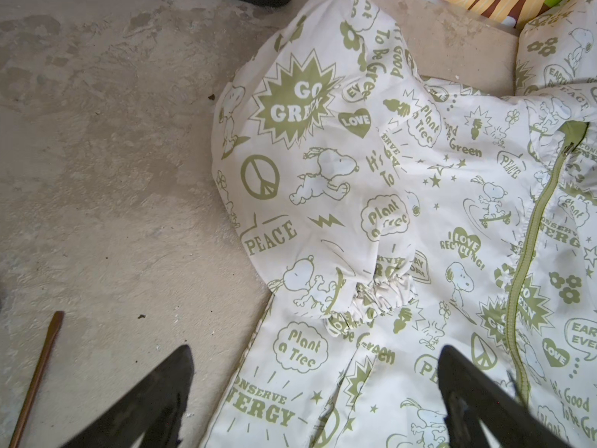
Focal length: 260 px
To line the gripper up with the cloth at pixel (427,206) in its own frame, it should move 12 cm to the right and 3 cm down.
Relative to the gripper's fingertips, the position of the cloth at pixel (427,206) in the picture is higher.
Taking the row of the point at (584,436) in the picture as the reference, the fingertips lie above it.
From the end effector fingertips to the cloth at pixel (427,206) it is 23 cm.
